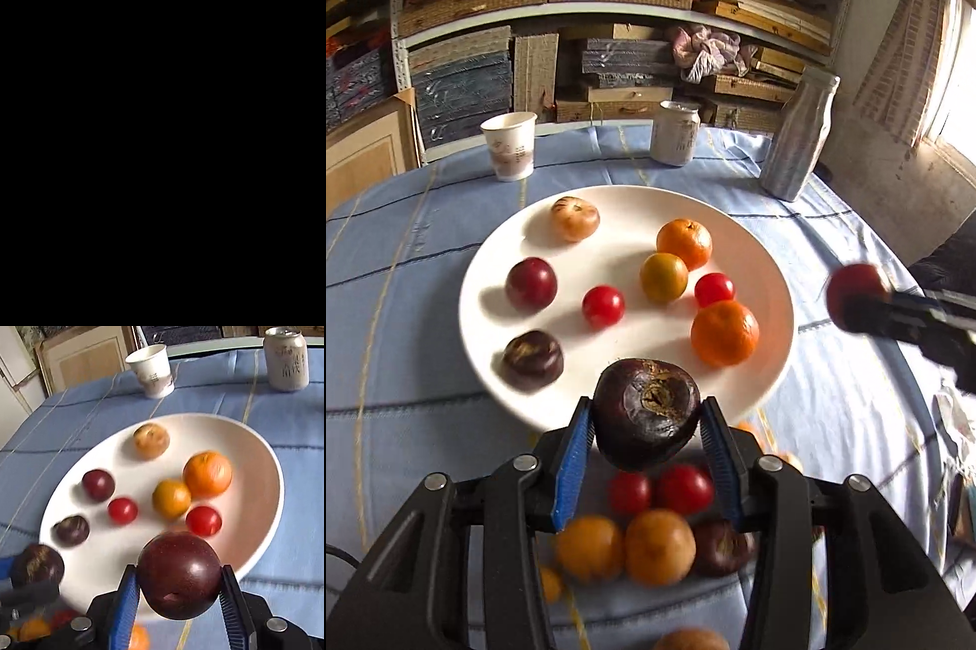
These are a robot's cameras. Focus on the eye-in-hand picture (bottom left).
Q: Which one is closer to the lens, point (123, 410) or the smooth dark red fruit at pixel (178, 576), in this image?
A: the smooth dark red fruit at pixel (178, 576)
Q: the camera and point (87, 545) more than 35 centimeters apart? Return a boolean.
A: false
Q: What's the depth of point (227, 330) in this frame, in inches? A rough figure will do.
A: 43 inches
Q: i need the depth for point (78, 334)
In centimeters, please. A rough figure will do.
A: 122 centimeters
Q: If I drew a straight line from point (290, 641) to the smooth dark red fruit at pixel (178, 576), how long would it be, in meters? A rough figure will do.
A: 0.05 meters
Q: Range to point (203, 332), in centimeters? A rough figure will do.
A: 115 centimeters
